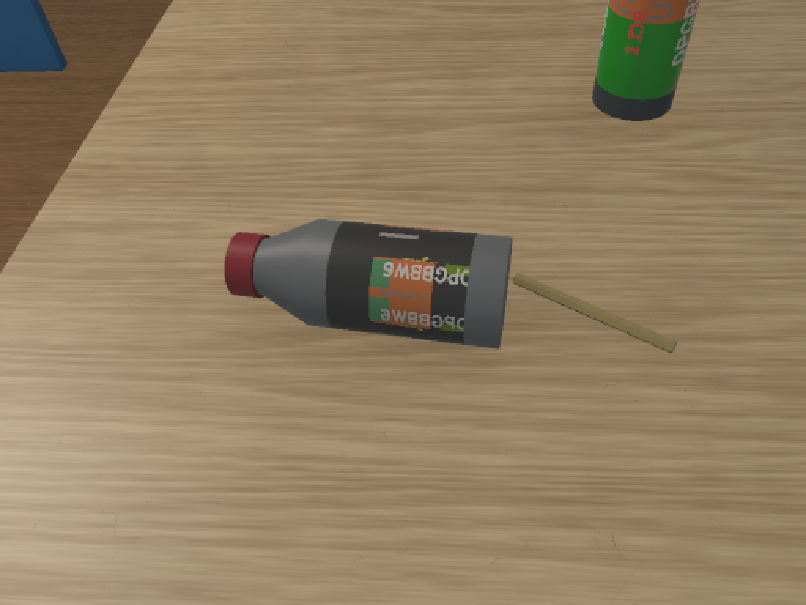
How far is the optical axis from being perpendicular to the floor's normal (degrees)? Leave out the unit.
48
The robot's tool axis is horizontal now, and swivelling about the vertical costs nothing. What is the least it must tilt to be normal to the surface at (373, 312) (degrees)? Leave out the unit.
11
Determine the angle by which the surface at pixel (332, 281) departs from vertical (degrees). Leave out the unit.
40
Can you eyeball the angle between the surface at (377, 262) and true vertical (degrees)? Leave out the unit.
64
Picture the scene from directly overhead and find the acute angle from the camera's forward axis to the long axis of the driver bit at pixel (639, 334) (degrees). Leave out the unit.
51
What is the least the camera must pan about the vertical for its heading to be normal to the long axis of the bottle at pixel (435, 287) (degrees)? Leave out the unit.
12
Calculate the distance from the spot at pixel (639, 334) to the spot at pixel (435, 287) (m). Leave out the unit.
0.10
